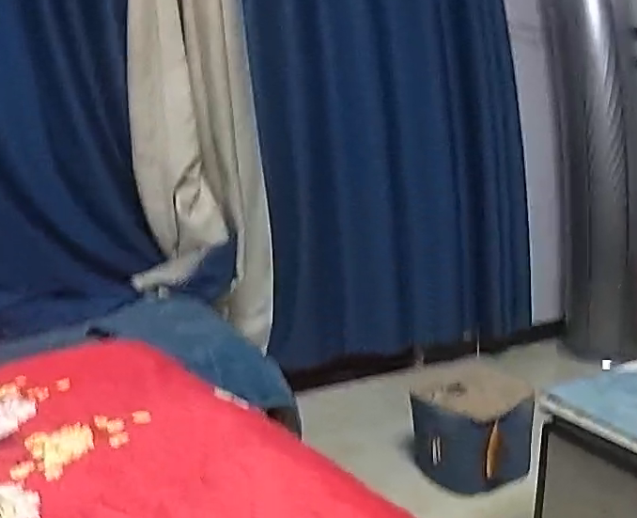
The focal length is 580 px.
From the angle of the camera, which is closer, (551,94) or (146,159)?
(146,159)

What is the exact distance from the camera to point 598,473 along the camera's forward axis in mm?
757

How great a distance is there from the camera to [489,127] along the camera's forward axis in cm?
220.6

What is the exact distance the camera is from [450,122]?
7.285 ft

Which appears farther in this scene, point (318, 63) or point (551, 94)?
point (551, 94)

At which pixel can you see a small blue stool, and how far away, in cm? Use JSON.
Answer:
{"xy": [467, 428], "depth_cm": 130.7}

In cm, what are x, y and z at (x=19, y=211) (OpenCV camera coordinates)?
(-97.2, -19.6, 172.0)

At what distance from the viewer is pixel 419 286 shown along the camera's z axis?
222.5 centimetres

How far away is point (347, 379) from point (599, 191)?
1.295 m

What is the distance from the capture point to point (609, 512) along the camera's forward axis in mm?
740

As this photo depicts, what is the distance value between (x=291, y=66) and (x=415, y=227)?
0.761 metres

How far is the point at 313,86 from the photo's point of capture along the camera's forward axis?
2.020m

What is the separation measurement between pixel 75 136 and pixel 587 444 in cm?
167.4

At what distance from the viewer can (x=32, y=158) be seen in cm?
170.6

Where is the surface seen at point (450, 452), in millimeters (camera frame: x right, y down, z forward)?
(332, 470, 1345)

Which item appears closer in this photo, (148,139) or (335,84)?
(148,139)

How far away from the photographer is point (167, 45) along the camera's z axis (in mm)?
1766

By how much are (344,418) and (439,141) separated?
111.6 cm
